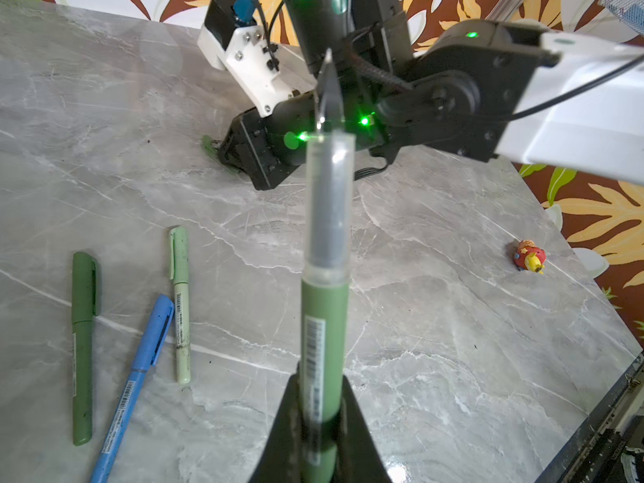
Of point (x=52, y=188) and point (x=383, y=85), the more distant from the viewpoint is point (x=52, y=188).
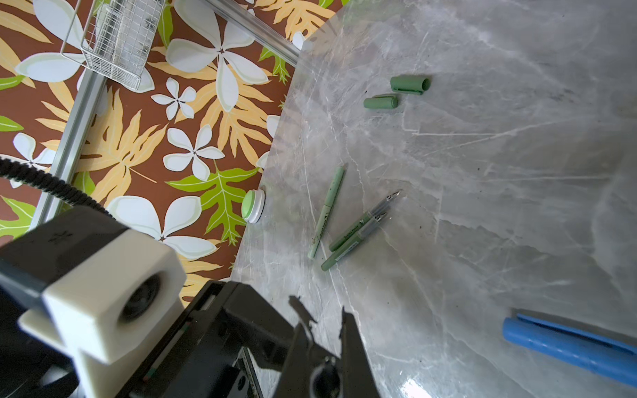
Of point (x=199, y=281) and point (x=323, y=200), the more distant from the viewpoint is point (x=199, y=281).
